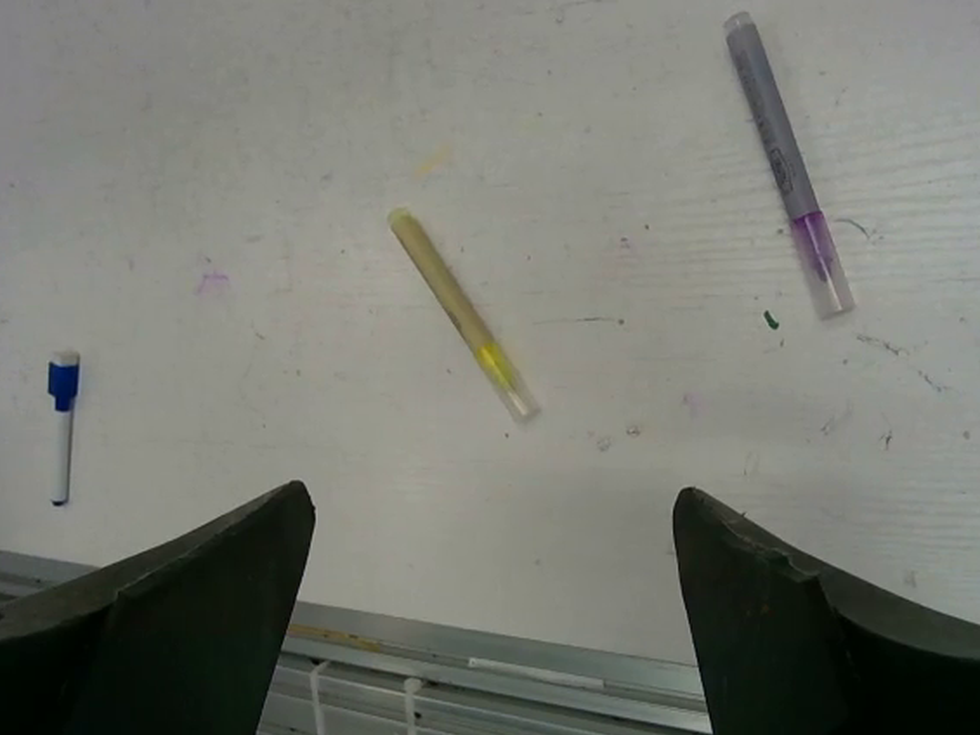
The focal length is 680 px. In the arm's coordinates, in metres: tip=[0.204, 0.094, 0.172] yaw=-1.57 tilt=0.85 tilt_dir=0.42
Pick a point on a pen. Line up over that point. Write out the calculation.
Pen: pixel (833, 299)
Where the gripper would land: (663, 422)
Offset right in the image ≈ 0.065 m
Offset up in the image ≈ 0.052 m
Image right, in the arm's axes = (cos(yaw), sin(yaw)) = (cos(-1.57), sin(-1.57)) = (0.001, -1.000)
Image up, in the arm's axes = (-sin(yaw), cos(yaw)) = (1.000, 0.001)
Move = offset right × image right + offset up × image up = 0.065 × (0.001, -1.000) + 0.052 × (1.000, 0.001) = (0.052, -0.065) m
Target = tip + move = (0.204, 0.094) + (0.052, -0.065) = (0.256, 0.029) m
Length of the move = √(0.052² + (-0.065)²) = 0.083 m
Lined up to begin with (within 0.02 m)? 0.083 ≥ 0.02, so no
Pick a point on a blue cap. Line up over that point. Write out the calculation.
Blue cap: pixel (65, 363)
Where the gripper would land: (663, 422)
Offset right in the image ≈ -0.394 m
Offset up in the image ≈ 0.019 m
Image right, in the arm's axes = (cos(yaw), sin(yaw)) = (cos(-1.57), sin(-1.57)) = (0.001, -1.000)
Image up, in the arm's axes = (-sin(yaw), cos(yaw)) = (1.000, 0.001)
Move = offset right × image right + offset up × image up = -0.394 × (0.001, -1.000) + 0.019 × (1.000, 0.001) = (0.019, 0.394) m
Target = tip + move = (0.204, 0.094) + (0.019, 0.394) = (0.223, 0.488) m
Length of the move = √(0.019² + 0.394²) = 0.394 m
Lined up to begin with (within 0.02 m)? 0.394 ≥ 0.02, so no
